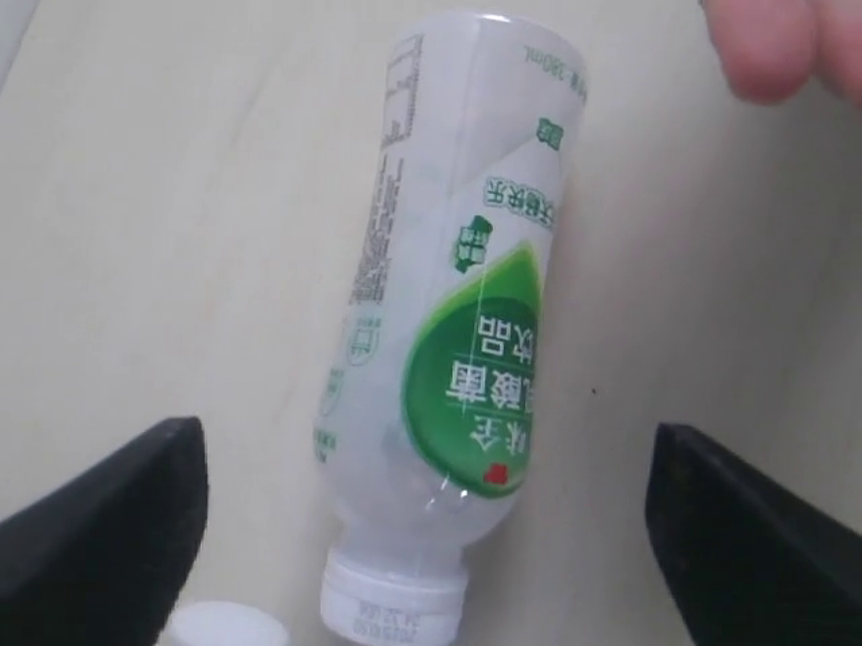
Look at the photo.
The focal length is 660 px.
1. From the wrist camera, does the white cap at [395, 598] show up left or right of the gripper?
Left.
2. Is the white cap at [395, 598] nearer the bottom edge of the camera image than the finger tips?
Yes.
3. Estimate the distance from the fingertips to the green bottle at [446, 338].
Around 0.057 m.
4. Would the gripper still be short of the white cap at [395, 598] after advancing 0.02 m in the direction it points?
Yes.
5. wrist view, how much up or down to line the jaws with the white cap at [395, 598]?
0.063 m down.
